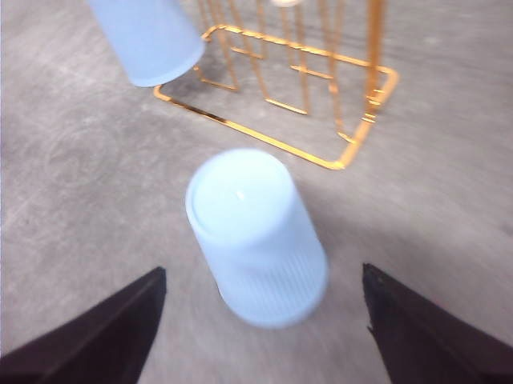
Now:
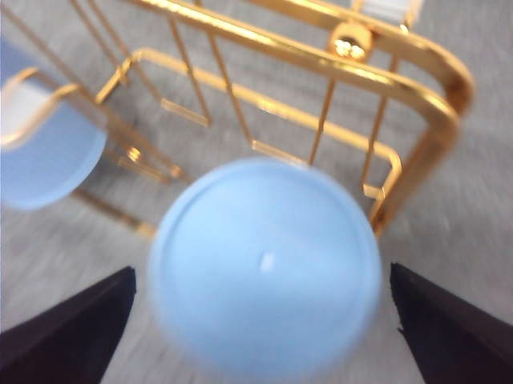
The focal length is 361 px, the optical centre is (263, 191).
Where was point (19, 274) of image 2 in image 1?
[130, 147]
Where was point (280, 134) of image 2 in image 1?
[312, 63]
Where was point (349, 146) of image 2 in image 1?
[360, 67]
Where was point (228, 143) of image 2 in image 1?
[276, 70]
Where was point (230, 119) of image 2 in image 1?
[278, 57]
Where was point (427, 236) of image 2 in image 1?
[415, 112]
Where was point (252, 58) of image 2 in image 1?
[294, 24]
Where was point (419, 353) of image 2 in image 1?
on the gripper
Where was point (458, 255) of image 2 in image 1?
[437, 121]
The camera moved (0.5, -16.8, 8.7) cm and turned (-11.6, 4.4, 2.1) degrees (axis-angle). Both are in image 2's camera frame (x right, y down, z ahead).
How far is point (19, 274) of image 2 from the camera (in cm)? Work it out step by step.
Match in image 1: (130, 147)
Lens distortion: small
With the camera's turn undone = (130, 147) rotated by (11.6, -4.4, -2.1) degrees = (87, 73)
Disparity in y = 73 - 274 = -201 px
Pixels from centre = 73 - 191 = -118 px
Depth = (focal length * move down - pixels from centre * move ahead) / disparity = (361 * (-16.8) - (-118) * 8.7) / (-201) = (-6064.8 - (-1026.6)) / (-201) = -5038.2 / (-201) = 25.1 cm
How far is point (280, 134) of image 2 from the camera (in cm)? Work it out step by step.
Match in image 1: (312, 63)
Lens distortion: small
With the camera's turn undone = (312, 63) rotated by (11.6, -4.4, -2.1) degrees = (281, -27)
Disparity in y = -27 - 134 = -161 px
Pixels from centre = -27 - 191 = -218 px
Depth = (focal length * move down - pixels from centre * move ahead) / disparity = (361 * (-16.8) - (-218) * 8.7) / (-161) = (-6064.8 - (-1896.6)) / (-161) = -4168.2 / (-161) = 25.9 cm
